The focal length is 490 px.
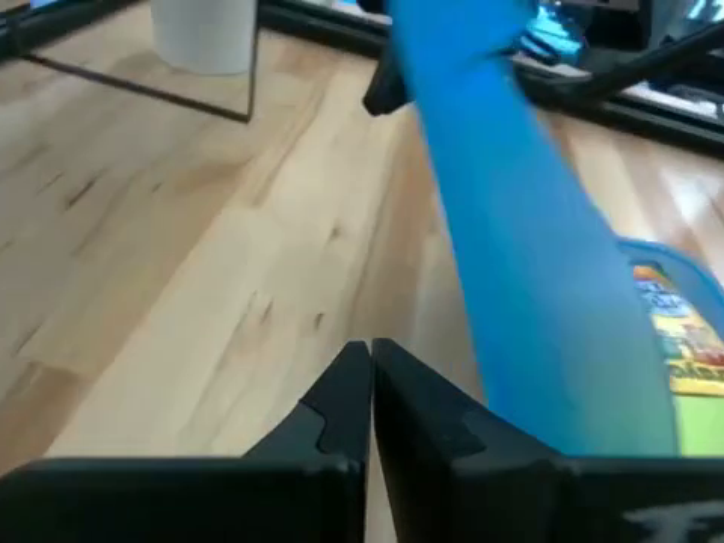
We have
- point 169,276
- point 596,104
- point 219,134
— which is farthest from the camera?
point 596,104

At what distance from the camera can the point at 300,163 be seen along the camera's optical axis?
0.366 metres

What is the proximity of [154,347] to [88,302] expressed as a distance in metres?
0.043

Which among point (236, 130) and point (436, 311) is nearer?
point (436, 311)

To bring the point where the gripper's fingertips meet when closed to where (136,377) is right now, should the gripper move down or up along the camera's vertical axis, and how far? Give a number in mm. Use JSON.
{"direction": "down", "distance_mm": 27}

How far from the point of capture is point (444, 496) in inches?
2.46

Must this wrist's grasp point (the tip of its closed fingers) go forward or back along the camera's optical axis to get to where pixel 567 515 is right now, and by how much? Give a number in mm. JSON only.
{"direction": "back", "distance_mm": 72}

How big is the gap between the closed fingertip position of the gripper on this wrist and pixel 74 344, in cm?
16.6

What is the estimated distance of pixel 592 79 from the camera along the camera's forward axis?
55.7cm

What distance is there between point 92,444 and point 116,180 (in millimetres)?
180

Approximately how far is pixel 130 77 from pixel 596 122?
0.488 m

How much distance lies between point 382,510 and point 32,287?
19.4cm

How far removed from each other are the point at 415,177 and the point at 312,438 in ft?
1.133

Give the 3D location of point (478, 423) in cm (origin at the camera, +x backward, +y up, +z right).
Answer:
(-6.8, -2.1, 1.6)

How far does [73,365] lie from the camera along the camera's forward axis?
0.203m

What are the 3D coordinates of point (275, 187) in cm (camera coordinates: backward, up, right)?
(-33.6, 5.8, -6.1)

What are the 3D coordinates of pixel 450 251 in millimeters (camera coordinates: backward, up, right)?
(-331, 13, 58)

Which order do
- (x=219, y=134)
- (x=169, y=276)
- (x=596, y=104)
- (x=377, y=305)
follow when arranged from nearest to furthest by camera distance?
(x=169, y=276), (x=377, y=305), (x=219, y=134), (x=596, y=104)

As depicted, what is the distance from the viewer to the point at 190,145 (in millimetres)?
348

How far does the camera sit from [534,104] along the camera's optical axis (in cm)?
56.7

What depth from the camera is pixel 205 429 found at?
7.82 inches

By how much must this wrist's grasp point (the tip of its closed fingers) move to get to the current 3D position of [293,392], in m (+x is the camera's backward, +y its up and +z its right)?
(-0.112, -0.036, -0.033)

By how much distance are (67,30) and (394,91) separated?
1.229 ft

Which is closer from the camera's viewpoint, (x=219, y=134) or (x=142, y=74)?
(x=219, y=134)

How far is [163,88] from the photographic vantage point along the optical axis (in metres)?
0.399

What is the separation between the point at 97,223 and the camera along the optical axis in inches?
10.55

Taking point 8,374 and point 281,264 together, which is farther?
point 281,264
